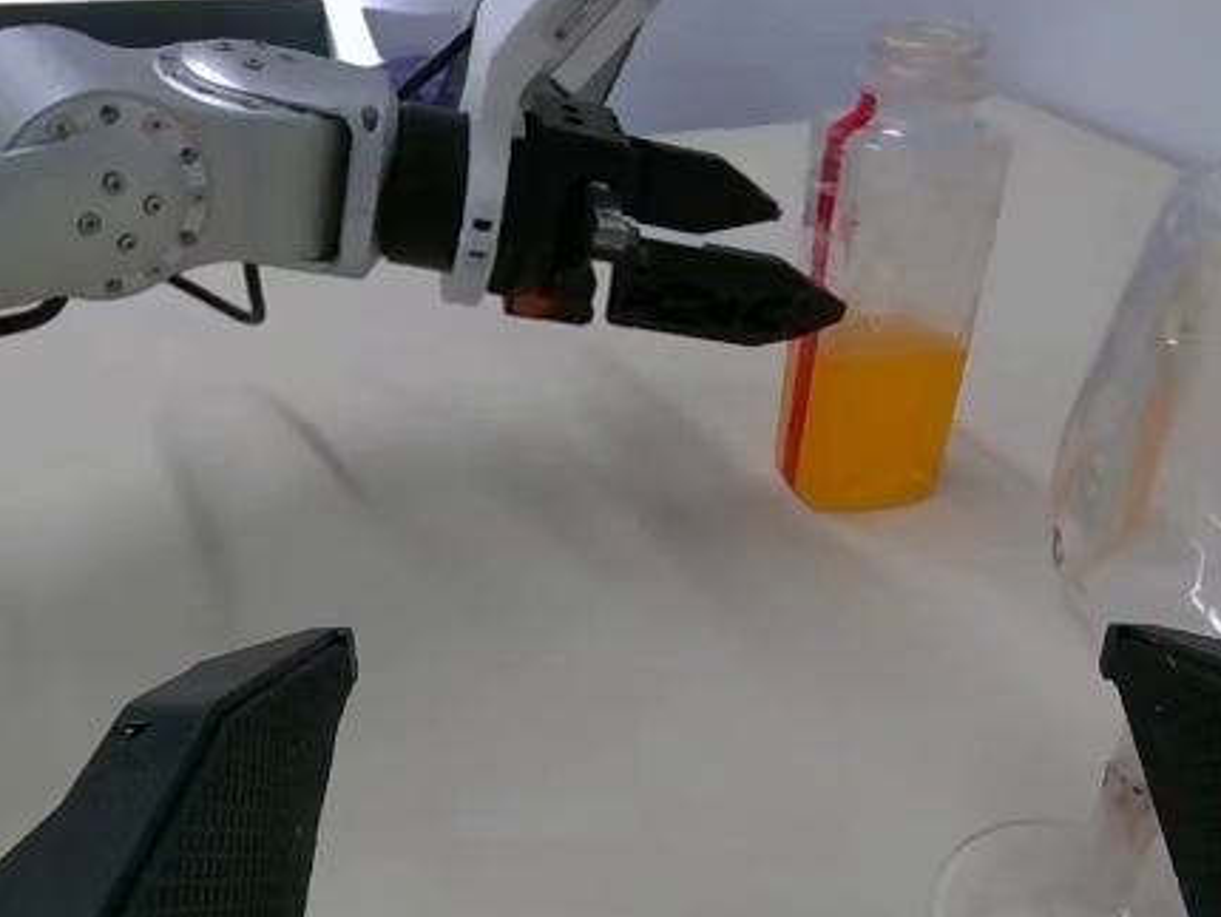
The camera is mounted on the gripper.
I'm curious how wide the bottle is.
roughly 55 mm
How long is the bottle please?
roughly 152 mm
